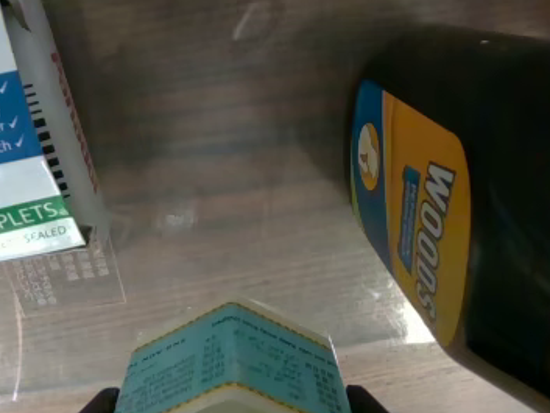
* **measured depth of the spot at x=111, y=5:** 11.2 centimeters
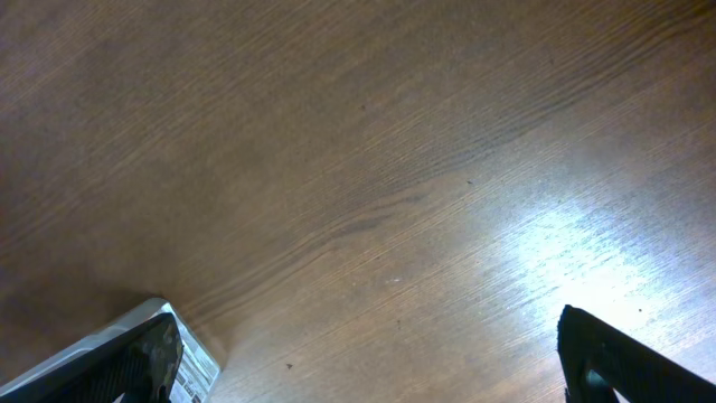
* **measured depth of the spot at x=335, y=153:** 33.4 centimeters
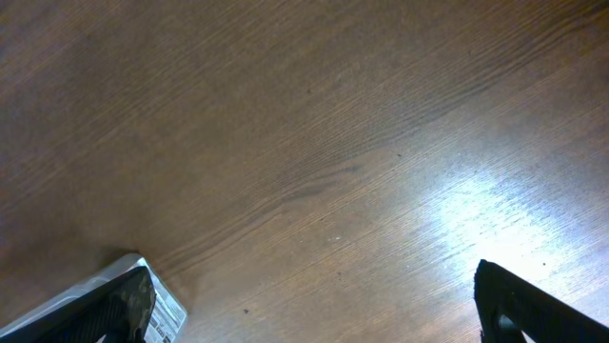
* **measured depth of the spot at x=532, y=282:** 37.1 centimeters
